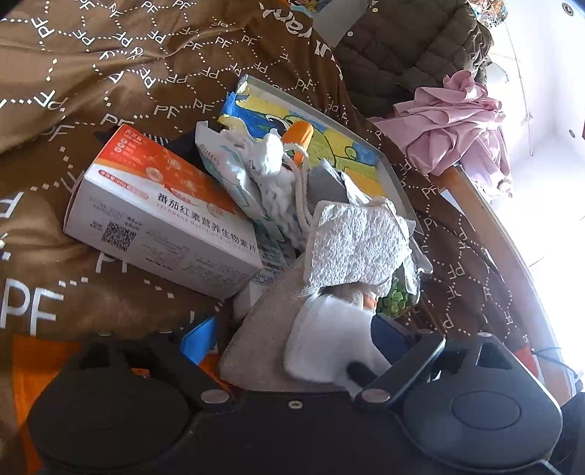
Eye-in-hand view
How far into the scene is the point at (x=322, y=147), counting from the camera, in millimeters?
488 millimeters
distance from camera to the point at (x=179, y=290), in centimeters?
16.7 centimeters
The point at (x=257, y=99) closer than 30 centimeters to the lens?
Nope
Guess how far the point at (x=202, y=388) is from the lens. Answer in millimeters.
62 millimeters
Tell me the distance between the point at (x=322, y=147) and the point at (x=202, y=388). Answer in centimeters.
49.2 centimeters
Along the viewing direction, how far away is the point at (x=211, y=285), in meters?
0.181 meters
